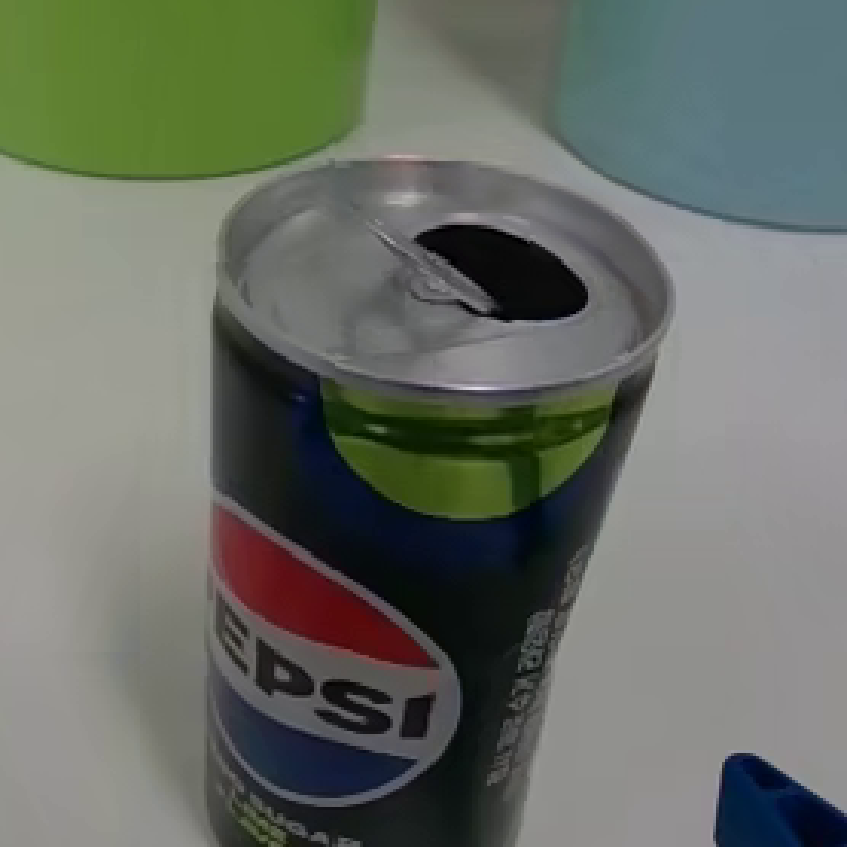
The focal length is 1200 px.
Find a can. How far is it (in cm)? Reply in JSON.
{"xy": [421, 434], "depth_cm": 12.0}
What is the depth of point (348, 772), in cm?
15.6
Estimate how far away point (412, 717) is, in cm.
14.7
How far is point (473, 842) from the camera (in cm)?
16.8
